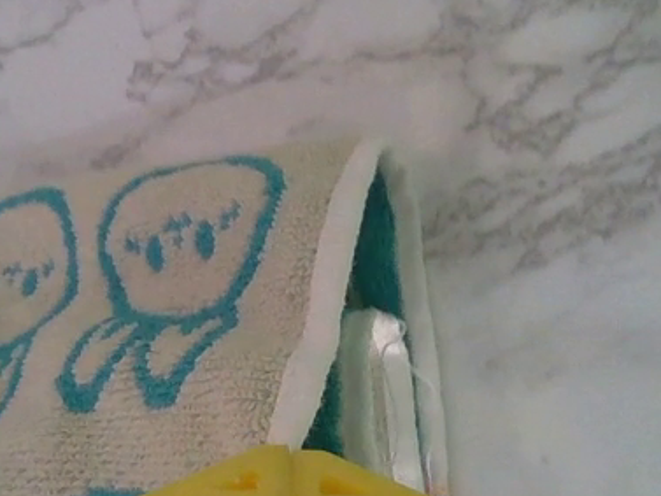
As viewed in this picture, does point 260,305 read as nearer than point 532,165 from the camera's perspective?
Yes

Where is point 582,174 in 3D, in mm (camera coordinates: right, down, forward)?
(53, -16, 149)

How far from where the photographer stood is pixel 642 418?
146mm

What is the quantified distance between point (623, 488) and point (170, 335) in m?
0.098

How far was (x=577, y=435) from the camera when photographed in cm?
15.1

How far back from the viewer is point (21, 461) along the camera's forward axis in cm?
12.2

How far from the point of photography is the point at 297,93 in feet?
0.568

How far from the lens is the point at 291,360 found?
0.108m

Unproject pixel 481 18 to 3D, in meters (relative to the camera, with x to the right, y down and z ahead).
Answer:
(0.034, -0.052, 0.156)

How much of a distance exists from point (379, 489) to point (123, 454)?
52 millimetres

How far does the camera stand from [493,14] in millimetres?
155

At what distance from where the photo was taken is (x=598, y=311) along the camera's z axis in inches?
5.85

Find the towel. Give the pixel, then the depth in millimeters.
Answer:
(74, 302), 142 millimeters

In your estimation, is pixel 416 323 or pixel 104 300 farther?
pixel 416 323

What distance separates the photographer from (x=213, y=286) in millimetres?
125

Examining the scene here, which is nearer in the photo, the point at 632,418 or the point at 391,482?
the point at 391,482

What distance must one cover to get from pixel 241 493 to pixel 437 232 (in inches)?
3.71

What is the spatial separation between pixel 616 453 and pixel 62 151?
0.545 ft
